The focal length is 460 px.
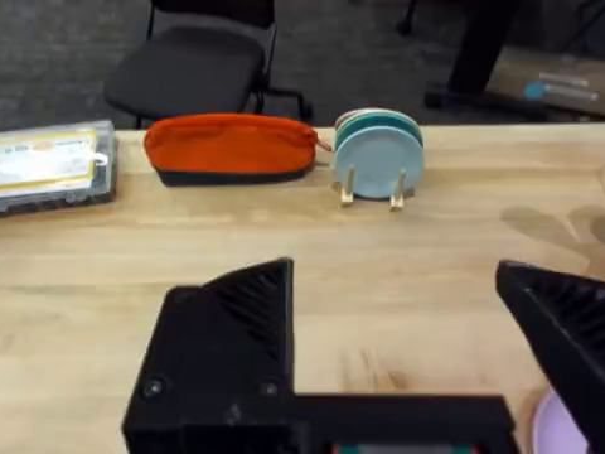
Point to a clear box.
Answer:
(39, 164)

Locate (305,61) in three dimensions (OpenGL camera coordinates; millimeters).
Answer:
(14, 764, -2124)

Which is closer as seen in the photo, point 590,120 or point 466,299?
point 466,299

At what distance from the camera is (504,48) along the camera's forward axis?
200.5 cm

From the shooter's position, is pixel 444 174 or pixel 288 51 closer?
pixel 444 174

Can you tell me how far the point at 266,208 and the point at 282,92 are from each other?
1342 mm

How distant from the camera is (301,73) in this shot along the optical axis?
2073 millimetres

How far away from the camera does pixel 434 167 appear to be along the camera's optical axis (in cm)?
68.5

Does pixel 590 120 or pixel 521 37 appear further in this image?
pixel 521 37

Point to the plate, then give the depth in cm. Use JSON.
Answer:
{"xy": [552, 429], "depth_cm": 48.3}

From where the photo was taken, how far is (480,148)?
0.707 meters

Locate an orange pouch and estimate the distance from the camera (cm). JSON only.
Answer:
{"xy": [232, 145], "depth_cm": 61.5}

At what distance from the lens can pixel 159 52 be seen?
1546mm

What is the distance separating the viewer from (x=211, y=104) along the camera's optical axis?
4.600ft

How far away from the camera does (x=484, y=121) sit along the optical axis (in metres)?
1.921

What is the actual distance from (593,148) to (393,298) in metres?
0.415

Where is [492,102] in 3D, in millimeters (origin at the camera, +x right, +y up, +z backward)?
(774, 506, -1894)

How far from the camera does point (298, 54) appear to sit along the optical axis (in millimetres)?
2146

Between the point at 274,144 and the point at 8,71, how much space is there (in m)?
2.022

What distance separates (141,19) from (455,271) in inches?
87.74
